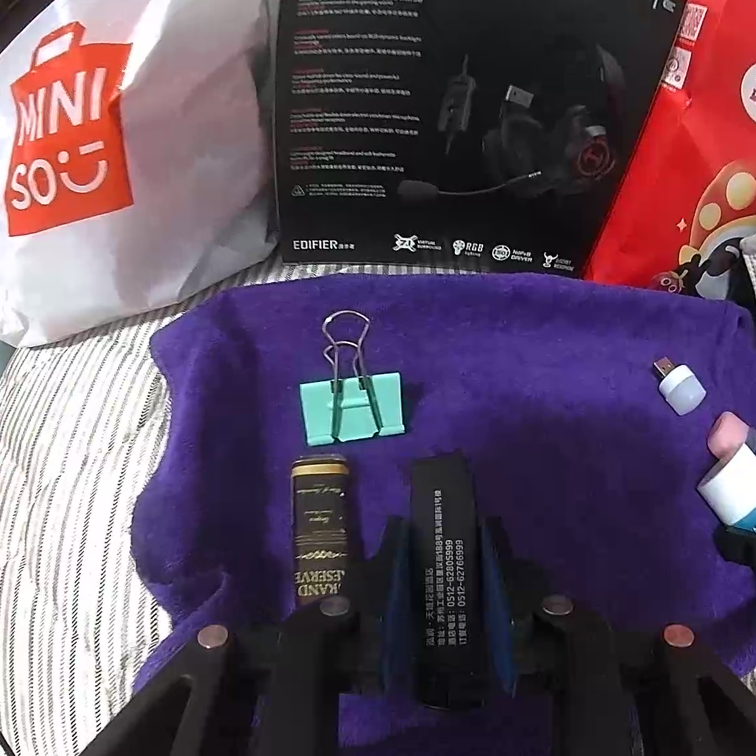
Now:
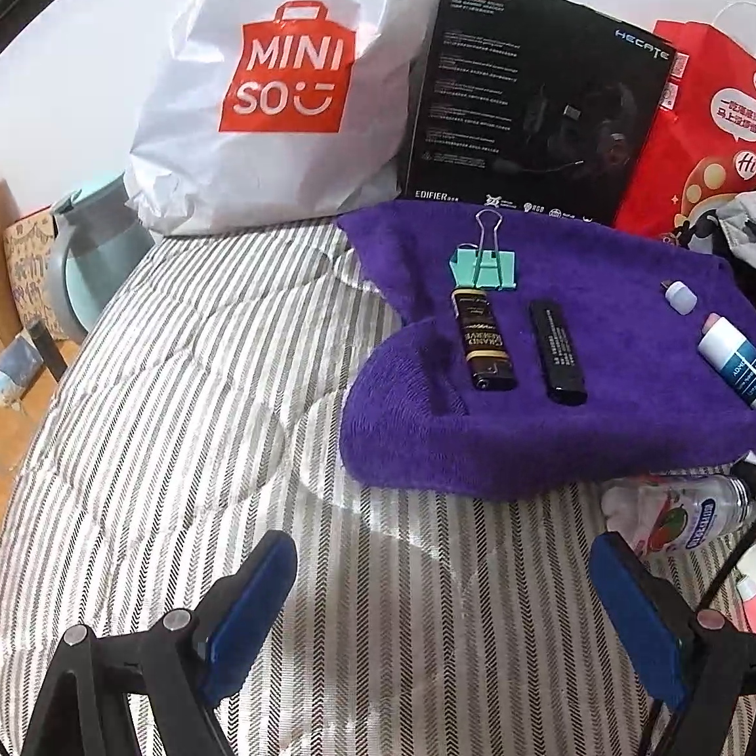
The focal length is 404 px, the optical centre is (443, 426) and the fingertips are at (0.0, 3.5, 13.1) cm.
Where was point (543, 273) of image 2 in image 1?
[466, 378]
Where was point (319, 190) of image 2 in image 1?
[145, 278]
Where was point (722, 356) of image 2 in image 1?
[736, 509]
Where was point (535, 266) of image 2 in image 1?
[456, 364]
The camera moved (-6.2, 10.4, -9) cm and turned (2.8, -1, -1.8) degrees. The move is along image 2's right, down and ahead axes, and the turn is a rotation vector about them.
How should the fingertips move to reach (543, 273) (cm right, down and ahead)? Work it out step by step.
Match in image 1: (466, 378)
Lens distortion: too large to triangulate
Estimated depth ≈ 28.5 cm
Right of the camera ≈ 7.6 cm
Down from the camera ≈ -11.6 cm
From the fingertips = (right, down, depth) - fingertips = (7.6, -11.6, 28.5) - (0.0, 3.5, 13.1) = (7.6, -15.1, 15.4) cm
If I closed now, would that point be between the fingertips? no
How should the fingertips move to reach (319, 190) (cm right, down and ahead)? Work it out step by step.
Match in image 1: (145, 278)
Lens distortion: too large to triangulate
Estimated depth ≈ 26.1 cm
Right of the camera ≈ -9.5 cm
Down from the camera ≈ -18.1 cm
From the fingertips = (right, down, depth) - fingertips = (-9.5, -18.1, 26.1) - (0.0, 3.5, 13.1) = (-9.5, -21.6, 13.0) cm
If I closed now, would that point be between the fingertips? no
